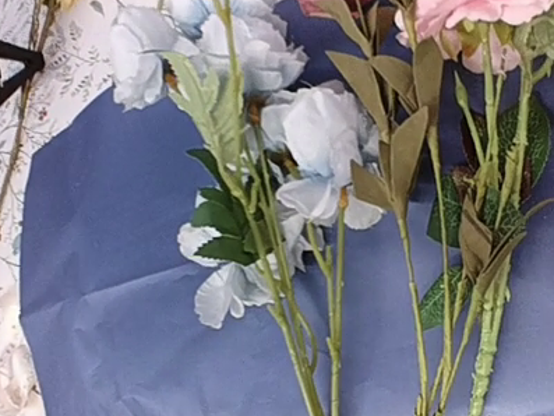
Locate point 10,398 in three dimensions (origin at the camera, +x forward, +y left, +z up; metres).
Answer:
(0.363, 0.246, -0.167)

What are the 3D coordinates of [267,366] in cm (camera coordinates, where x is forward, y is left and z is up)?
(23.6, 0.6, -8.1)

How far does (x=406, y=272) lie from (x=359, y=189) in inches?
1.89

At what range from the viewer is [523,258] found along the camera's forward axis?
7.25 inches

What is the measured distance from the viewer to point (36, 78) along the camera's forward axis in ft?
1.406

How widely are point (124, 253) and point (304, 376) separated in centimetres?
15.4

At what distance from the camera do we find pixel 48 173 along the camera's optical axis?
1.179 ft

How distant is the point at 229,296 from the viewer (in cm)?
22.7

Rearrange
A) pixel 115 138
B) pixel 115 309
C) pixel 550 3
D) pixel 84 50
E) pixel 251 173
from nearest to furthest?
1. pixel 550 3
2. pixel 251 173
3. pixel 115 309
4. pixel 115 138
5. pixel 84 50

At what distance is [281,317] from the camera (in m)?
0.215

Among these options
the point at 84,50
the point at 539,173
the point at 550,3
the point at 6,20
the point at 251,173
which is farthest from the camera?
the point at 6,20

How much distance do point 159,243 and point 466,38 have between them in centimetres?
20.9

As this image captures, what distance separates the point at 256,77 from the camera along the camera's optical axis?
8.34 inches

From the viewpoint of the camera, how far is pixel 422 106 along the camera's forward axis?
178 mm

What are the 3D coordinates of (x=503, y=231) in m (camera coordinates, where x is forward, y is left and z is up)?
(0.166, -0.085, -0.008)

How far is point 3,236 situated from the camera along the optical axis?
16.13 inches

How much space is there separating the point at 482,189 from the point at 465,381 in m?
0.085

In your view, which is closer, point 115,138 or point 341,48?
point 341,48

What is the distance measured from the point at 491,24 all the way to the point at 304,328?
165 mm

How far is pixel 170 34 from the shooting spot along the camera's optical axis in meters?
0.233

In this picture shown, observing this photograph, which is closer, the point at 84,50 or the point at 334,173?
the point at 334,173

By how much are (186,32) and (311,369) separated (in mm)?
184

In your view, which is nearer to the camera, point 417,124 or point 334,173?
point 417,124
